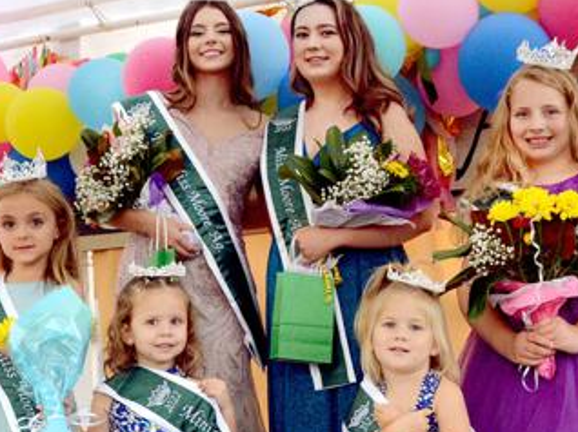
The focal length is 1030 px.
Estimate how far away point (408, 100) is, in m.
2.891
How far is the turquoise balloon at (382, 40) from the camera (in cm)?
264.9
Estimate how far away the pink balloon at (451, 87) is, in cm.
282.2
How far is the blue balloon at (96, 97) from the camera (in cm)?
287.7
